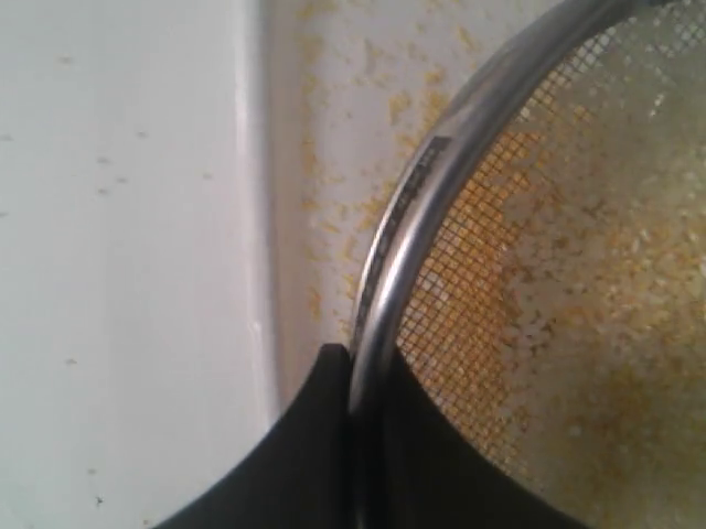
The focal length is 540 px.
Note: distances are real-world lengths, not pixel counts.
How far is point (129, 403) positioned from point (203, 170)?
75 mm

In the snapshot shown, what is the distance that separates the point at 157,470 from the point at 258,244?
79 millimetres

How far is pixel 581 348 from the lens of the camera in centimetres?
14.3

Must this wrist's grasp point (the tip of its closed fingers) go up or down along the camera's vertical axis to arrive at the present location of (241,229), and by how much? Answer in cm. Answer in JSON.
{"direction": "up", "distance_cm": 3.5}

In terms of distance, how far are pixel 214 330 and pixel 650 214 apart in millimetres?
128

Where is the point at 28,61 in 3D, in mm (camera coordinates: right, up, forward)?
(-89, 49, 150)

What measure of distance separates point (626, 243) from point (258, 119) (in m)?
0.107

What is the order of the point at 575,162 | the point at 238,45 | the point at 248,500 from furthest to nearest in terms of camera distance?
the point at 238,45, the point at 575,162, the point at 248,500

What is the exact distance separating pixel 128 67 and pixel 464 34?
0.104m

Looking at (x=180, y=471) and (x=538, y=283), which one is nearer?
(x=538, y=283)

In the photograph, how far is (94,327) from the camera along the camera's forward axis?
0.535ft

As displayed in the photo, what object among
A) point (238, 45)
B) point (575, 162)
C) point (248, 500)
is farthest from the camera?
point (238, 45)

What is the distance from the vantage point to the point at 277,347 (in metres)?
0.175

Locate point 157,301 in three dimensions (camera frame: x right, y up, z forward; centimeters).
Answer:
(-5.9, -1.9, 16.7)

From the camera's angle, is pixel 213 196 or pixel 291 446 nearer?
pixel 291 446

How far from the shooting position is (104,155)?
15.8cm

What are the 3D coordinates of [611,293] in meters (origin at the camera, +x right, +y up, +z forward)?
(0.067, -0.014, 0.141)

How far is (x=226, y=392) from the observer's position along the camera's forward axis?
17.6 centimetres

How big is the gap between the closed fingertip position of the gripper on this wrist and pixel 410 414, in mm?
35

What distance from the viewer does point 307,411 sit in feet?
0.286

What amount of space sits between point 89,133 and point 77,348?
0.207 feet

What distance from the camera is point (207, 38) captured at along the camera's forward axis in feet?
0.528

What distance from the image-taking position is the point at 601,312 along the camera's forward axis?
0.464ft

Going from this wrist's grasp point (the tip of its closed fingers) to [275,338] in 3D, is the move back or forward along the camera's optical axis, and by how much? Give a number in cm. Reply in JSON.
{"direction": "forward", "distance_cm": 5.5}

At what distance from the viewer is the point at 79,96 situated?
155mm

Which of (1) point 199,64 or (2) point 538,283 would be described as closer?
(2) point 538,283

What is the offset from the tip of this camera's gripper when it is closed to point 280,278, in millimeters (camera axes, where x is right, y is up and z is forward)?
(-24, 20, 53)
